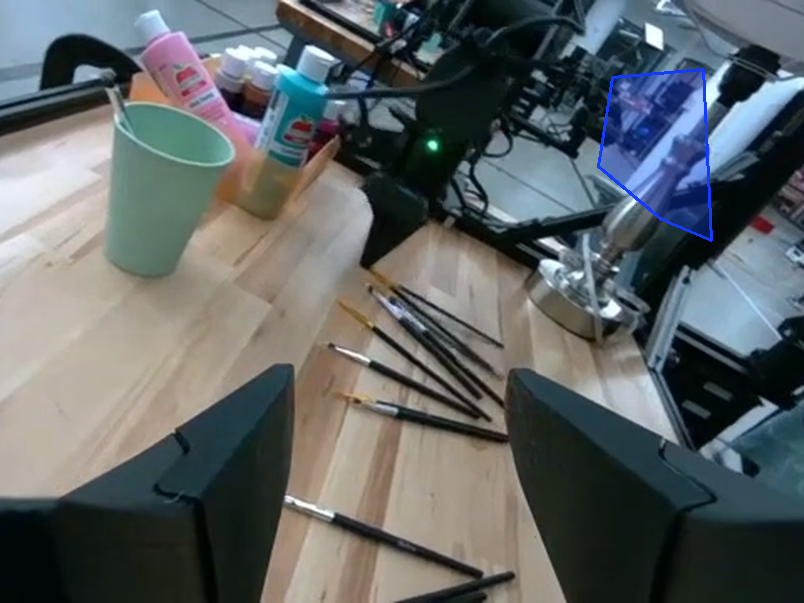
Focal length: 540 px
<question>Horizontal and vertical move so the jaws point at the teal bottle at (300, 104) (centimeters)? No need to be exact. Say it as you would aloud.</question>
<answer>six centimetres to the left, then six centimetres up</answer>
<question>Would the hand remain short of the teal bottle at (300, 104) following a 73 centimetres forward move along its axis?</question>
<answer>no</answer>
